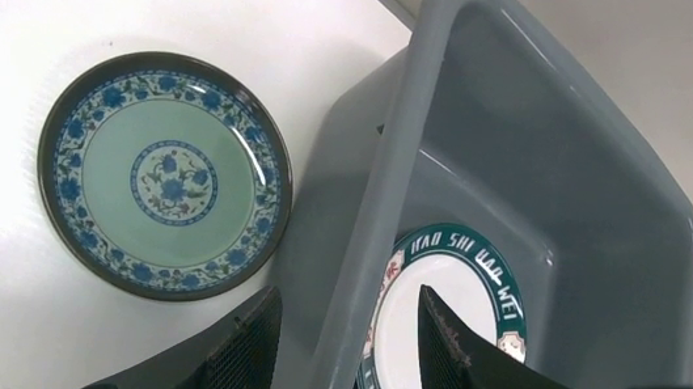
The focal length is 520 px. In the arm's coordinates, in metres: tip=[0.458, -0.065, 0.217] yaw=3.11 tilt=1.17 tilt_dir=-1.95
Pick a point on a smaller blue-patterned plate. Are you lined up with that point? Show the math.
Smaller blue-patterned plate: pixel (164, 170)
Going straight down, the gripper lands at: (140, 307)
Gap right in the picture ~ 0.006 m
Gap up in the picture ~ 0.083 m
Picture right, in the arm's axes = (cos(yaw), sin(yaw)) = (cos(3.11), sin(3.11)) = (-1.000, 0.032)
Picture up, in the arm's axes = (-sin(yaw), cos(yaw)) = (-0.032, -1.000)
Move = gap right * picture right + gap up * picture up = 0.006 * (-1.000, 0.032) + 0.083 * (-0.032, -1.000) = (-0.009, -0.083) m
New position = tip + move = (0.458, -0.065) + (-0.009, -0.083) = (0.449, -0.148) m
Distance to move = sqrt((-0.009)**2 + (-0.083)**2) = 0.083 m
Lined up (within 0.02 m)? 0.083 >= 0.02, so no
